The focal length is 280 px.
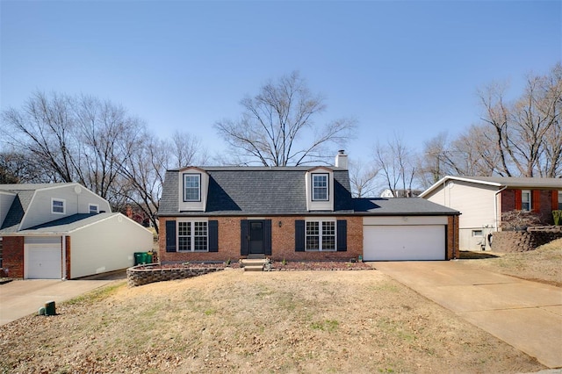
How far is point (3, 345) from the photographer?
23.9ft

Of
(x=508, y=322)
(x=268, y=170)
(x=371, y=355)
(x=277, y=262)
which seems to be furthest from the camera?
(x=268, y=170)

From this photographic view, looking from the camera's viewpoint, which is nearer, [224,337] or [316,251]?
[224,337]

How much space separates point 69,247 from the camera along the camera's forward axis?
15.8 metres

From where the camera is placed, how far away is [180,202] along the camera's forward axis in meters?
15.7

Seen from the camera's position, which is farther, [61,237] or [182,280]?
[61,237]

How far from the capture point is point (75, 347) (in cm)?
697

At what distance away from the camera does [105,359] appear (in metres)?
6.30

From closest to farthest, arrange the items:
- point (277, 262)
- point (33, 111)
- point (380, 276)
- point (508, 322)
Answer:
point (508, 322), point (380, 276), point (277, 262), point (33, 111)

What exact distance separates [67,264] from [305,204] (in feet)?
44.8

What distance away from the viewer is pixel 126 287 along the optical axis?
43.2ft

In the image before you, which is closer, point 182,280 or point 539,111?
point 182,280

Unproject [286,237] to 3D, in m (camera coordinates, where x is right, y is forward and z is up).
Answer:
(0.32, 15.67, -2.79)

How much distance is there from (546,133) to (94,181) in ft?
158

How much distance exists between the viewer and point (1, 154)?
28.1m

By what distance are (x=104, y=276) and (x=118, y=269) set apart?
2.80m

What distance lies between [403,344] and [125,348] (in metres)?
6.49

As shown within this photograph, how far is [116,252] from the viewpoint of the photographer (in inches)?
759

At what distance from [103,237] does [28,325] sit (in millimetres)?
10234

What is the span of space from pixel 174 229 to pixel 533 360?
14684mm

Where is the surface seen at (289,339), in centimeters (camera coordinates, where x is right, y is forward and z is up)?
(20, 671, -361)

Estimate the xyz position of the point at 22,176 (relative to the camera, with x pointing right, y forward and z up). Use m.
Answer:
(-27.03, 29.61, 1.15)

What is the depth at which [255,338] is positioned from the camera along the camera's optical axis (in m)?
6.85
